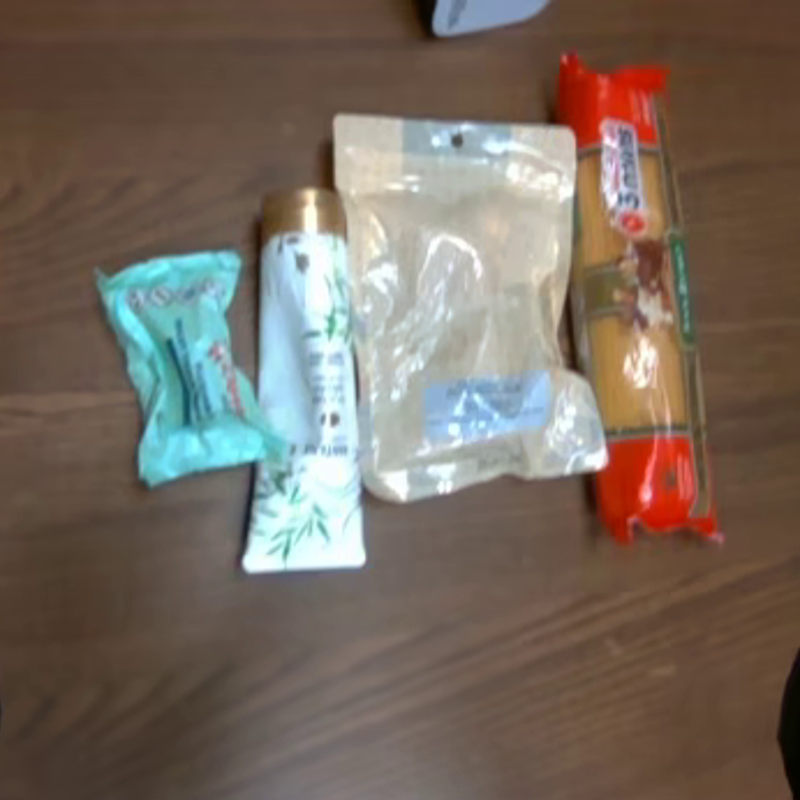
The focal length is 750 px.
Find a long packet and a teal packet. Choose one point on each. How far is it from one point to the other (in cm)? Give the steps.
Long packet: at (630, 276), depth ≈ 46.0 cm
Teal packet: at (167, 299), depth ≈ 40.7 cm
Offset in the image plane ≈ 27.0 cm
Depth offset = 46.0 - 40.7 = 5.3 cm
Total distance = √(offset in the image plane² + depth offset²) = √(27.0² + 5.3²) = 27.5 cm
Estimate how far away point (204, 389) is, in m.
0.393
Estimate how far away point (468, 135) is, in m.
0.465
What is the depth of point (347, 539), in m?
0.429
